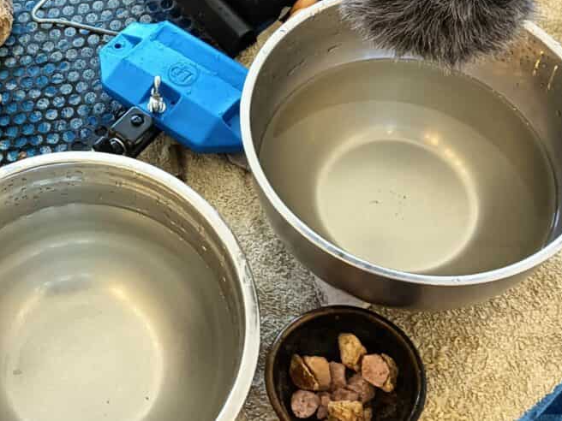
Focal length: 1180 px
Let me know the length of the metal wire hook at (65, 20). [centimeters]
about 8.1 cm
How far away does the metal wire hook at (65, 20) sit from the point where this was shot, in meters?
about 1.072 m
